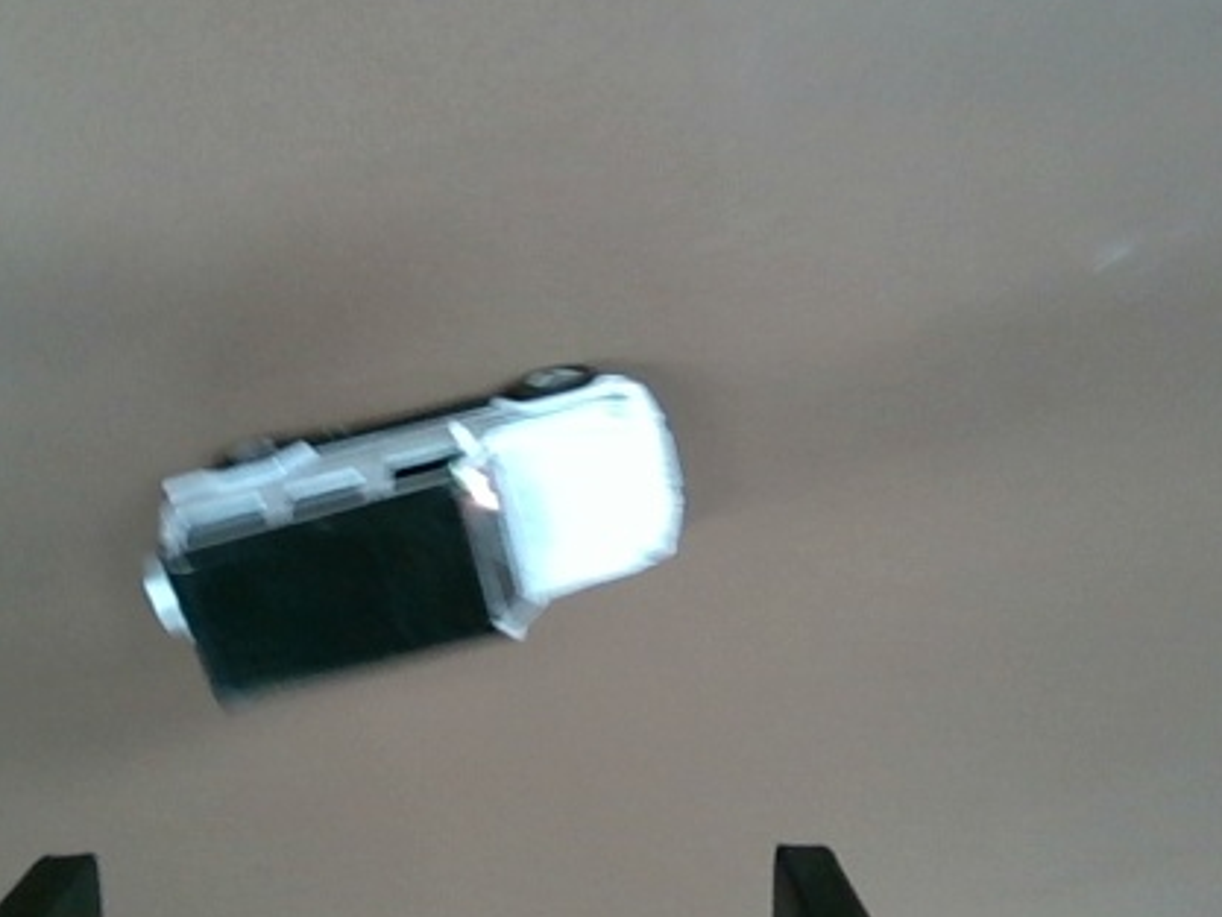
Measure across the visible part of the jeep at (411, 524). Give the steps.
Physical size: about 6.0 cm
Edge pixels: (384, 423), (444, 647)
Size in pixels = sqrt((444 - 384)^2 + (647 - 423)^2) = 232 px
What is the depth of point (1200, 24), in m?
0.280
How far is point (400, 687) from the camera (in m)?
0.327
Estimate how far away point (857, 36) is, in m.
0.276
